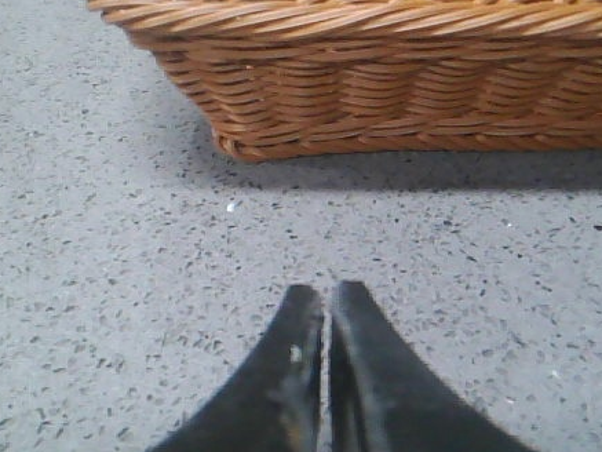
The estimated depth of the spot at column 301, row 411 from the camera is 7.4 cm.
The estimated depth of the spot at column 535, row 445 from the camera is 15.3 cm.
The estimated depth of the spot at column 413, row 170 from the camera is 23.4 cm.
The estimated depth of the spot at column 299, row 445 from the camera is 6.7 cm.
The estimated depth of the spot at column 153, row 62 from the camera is 30.7 cm.
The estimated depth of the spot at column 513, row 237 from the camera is 20.5 cm.
